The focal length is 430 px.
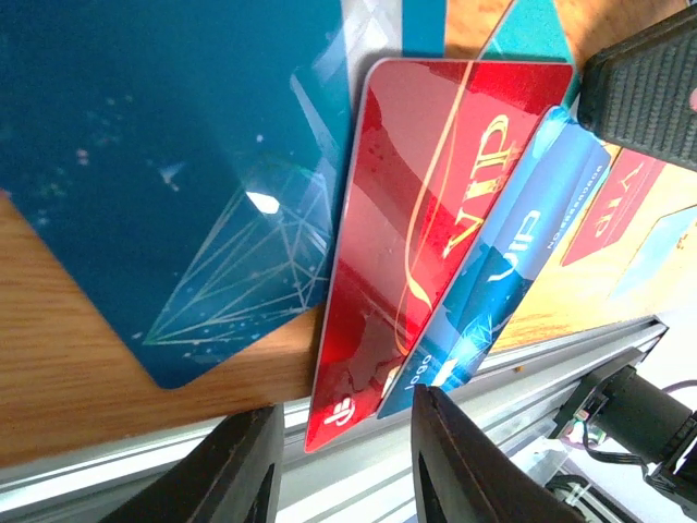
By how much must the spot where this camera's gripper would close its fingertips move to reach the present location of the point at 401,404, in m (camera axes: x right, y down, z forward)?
(0.015, 0.008, 0.027)

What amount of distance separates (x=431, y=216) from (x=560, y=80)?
3.7cm

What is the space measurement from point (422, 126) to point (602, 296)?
20.3cm

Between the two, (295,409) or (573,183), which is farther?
(573,183)

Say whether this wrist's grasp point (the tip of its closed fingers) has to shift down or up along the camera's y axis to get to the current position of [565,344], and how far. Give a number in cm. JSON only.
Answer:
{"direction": "down", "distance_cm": 2.7}

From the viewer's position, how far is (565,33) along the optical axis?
78mm

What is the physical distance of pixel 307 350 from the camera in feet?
0.26

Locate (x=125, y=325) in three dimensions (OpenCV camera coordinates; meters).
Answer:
(-0.027, 0.008, 0.053)

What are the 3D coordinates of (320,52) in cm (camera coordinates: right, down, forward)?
(-0.3, -2.4, 5.0)

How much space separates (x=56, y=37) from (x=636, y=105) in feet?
0.30

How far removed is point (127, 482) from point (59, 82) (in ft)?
0.26

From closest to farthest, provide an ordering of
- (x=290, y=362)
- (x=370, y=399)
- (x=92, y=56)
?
(x=92, y=56)
(x=290, y=362)
(x=370, y=399)

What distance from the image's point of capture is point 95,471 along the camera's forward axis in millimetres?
78

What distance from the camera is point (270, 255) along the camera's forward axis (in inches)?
2.42

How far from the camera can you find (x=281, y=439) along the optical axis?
0.301ft

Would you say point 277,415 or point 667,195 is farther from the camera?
point 667,195

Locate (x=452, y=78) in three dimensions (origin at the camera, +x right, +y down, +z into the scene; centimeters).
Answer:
(1.6, -2.7, 6.4)

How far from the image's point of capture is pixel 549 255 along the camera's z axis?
5.18 inches

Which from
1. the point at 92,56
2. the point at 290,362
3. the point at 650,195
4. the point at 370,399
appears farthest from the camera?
the point at 650,195

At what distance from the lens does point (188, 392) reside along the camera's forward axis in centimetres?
6.6

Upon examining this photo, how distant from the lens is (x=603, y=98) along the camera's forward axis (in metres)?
0.08

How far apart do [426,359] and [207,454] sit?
6.7cm

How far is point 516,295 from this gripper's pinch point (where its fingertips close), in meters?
0.07

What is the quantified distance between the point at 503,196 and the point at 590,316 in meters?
0.17

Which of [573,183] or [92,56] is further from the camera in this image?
[573,183]

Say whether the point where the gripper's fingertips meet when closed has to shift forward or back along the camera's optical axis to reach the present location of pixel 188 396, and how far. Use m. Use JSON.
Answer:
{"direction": "back", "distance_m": 0.029}

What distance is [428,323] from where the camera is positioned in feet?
0.34
